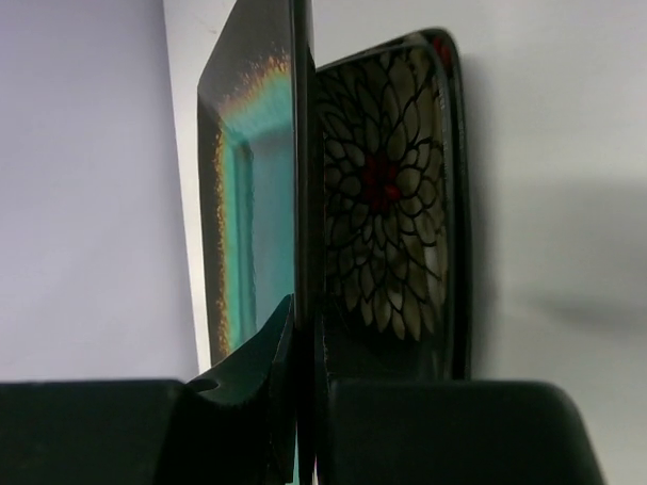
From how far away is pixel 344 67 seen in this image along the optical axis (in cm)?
17.7

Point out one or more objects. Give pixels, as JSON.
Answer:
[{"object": "black flowered plate", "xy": [392, 205]}]

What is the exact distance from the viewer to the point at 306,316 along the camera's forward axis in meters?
0.118

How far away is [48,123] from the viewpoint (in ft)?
1.357

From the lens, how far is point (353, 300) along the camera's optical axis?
0.610ft

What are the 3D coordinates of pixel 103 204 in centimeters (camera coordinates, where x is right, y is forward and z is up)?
(-23.6, 45.2, 4.1)

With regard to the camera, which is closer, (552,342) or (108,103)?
(552,342)

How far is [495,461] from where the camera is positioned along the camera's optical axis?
2.9 cm

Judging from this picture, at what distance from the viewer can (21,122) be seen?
402mm

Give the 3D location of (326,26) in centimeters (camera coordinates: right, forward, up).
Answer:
(0.2, 23.7, 12.1)

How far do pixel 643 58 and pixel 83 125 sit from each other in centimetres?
46.3

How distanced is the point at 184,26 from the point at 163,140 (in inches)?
4.81

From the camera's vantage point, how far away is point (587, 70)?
0.130 meters

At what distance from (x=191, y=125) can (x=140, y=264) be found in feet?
0.569

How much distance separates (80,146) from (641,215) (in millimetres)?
471

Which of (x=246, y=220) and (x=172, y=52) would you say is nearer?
(x=246, y=220)

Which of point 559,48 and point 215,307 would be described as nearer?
point 559,48

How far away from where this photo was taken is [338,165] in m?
0.186
